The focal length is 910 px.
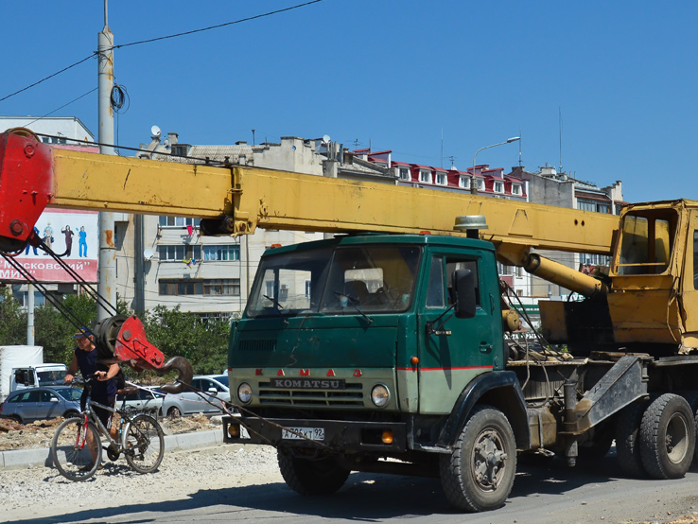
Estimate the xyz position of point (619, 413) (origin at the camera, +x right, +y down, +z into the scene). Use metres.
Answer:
(3.35, 1.88, 11.13)

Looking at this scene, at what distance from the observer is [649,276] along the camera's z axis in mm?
11501

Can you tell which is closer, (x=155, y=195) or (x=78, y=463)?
(x=155, y=195)

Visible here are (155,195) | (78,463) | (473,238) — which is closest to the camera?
(155,195)

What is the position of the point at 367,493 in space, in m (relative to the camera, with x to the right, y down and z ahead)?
(0.21, 2.67, 10.47)

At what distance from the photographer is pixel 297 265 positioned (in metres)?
9.23

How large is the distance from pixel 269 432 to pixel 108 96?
7.91 metres

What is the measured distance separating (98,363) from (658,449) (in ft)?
23.0

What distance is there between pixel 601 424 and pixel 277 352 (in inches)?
178

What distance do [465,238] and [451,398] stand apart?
168cm

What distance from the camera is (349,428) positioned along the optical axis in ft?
27.4

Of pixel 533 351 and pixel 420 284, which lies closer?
pixel 420 284

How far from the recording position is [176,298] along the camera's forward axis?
63958 millimetres

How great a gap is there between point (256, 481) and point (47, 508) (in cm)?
270

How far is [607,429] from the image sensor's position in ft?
36.8

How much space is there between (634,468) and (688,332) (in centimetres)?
191

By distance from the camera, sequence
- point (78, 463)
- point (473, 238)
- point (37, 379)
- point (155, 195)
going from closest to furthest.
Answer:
1. point (155, 195)
2. point (473, 238)
3. point (78, 463)
4. point (37, 379)

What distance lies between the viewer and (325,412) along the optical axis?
8.66 m

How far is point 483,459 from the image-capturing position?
8780 millimetres

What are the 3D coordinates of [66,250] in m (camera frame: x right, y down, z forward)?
(-6.99, -0.29, 22.70)

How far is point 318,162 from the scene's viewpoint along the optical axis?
66.2 m

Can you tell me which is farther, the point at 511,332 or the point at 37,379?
the point at 37,379

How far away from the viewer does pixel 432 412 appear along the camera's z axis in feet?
27.1
